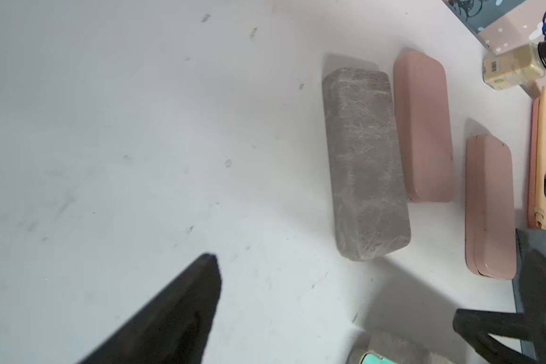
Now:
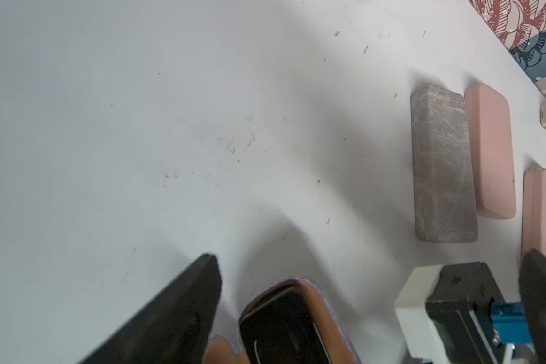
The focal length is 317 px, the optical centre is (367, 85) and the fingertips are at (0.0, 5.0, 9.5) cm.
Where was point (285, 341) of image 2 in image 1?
out of view
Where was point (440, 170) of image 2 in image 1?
[359, 174]
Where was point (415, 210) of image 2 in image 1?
[335, 224]
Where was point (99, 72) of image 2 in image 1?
out of view
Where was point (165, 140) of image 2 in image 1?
out of view
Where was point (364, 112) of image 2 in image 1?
[259, 117]
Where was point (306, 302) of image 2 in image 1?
out of view
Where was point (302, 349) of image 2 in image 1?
out of view
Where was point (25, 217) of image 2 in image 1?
out of view
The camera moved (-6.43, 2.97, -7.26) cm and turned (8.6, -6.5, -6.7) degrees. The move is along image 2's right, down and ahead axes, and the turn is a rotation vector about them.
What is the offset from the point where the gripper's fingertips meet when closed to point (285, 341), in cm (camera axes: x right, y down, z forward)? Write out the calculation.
Match in image 1: out of view, so can't triangulate
Depth by eye ≈ 17.0 cm
Right of the camera ≈ -4.4 cm
Down from the camera ≈ 12.9 cm
From the fingertips = (right, down, depth) − fingertips = (-4.4, 12.9, 17.0) − (0.0, 5.0, 9.5) = (-4.4, 7.9, 7.5) cm
Is that point where the fingertips would close? no
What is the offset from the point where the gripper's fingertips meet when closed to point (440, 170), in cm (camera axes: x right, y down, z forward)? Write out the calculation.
Match in image 1: (359, 174)
Lens distortion: small
Corrected for the turn = (359, 174) rotated by (-8.6, 6.5, 6.7) degrees = (382, 229)
Disparity in y = 229 − 170 = 59 px
Pixels from centre = 229 − 85 = 144 px
Depth = (focal length × move down − pixels from centre × move ahead) ÷ disparity = (317 × 2.97 − 144 × (-7.26)) ÷ 59 = (941.49 − (-1045.44)) ÷ 59 = 1986.93 ÷ 59 = 33.7 cm
Right of the camera ≈ 7.8 cm
Down from the camera ≈ 8.4 cm
From the fingertips = (right, down, depth) − fingertips = (7.8, 8.4, 33.7) − (0.0, 5.0, 9.5) = (7.8, 3.4, 24.2) cm
Is that point where the fingertips would close? no
